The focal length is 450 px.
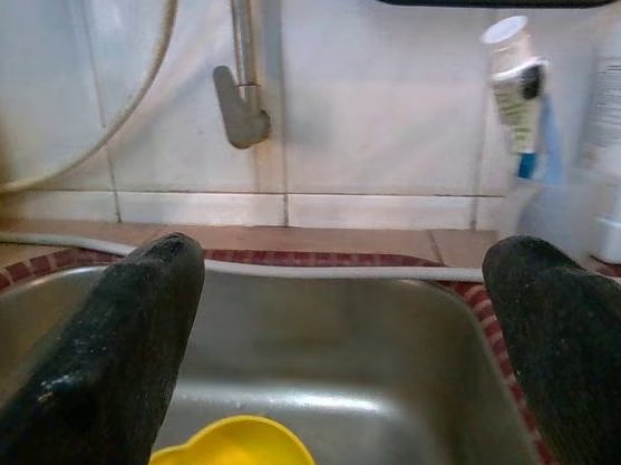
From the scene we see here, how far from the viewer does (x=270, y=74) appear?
1.381 ft

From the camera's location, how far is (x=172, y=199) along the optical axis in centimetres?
47.6

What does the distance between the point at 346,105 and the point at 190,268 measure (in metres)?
0.366

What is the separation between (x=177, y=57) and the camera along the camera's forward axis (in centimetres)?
42.5

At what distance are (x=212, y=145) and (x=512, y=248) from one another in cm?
39.7

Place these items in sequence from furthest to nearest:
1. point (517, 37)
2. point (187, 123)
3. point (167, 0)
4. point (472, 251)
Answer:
1. point (187, 123)
2. point (472, 251)
3. point (167, 0)
4. point (517, 37)

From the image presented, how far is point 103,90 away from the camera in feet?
1.455

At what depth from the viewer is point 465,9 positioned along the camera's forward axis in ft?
1.281

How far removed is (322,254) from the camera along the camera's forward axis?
16.07 inches

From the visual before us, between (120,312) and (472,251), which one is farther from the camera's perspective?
(472,251)

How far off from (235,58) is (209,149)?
0.330ft

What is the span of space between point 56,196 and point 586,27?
54.7 centimetres

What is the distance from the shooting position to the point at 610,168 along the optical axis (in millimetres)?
362

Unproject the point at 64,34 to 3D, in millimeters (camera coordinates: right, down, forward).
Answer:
(-241, -194, 429)

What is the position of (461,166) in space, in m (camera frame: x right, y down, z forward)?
(0.147, -0.064, 0.437)

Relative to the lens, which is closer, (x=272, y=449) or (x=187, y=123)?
(x=272, y=449)

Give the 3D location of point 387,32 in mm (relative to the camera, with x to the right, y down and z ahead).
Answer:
(70, -181, 402)

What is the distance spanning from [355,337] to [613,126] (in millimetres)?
274

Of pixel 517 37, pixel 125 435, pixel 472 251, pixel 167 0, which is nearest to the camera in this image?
pixel 125 435

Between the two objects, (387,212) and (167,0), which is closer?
(167,0)

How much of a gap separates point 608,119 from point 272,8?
30.1 centimetres

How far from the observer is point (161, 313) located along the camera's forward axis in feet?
0.246

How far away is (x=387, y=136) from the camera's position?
17.09 inches
